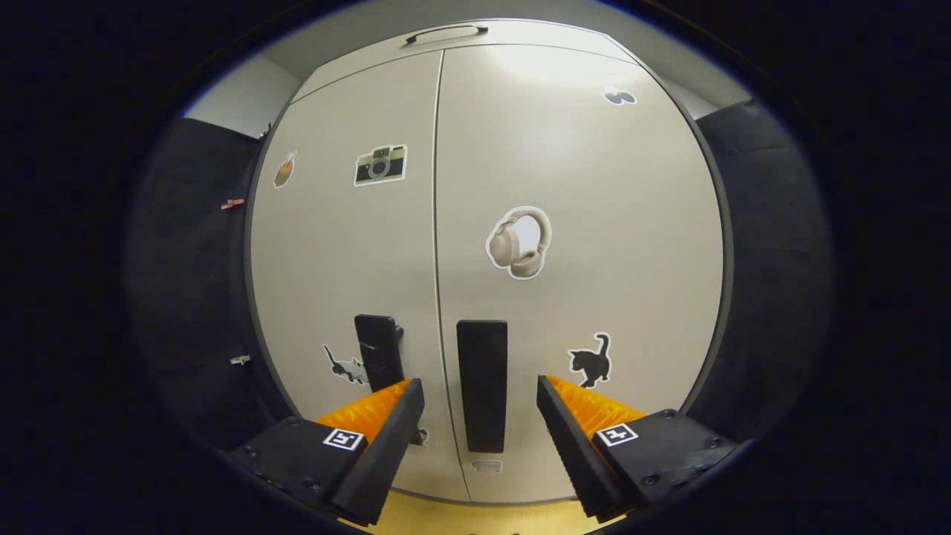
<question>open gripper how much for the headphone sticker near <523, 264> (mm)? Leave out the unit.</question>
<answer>39</answer>
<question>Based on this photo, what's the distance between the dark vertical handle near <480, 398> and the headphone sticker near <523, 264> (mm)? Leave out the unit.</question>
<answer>109</answer>
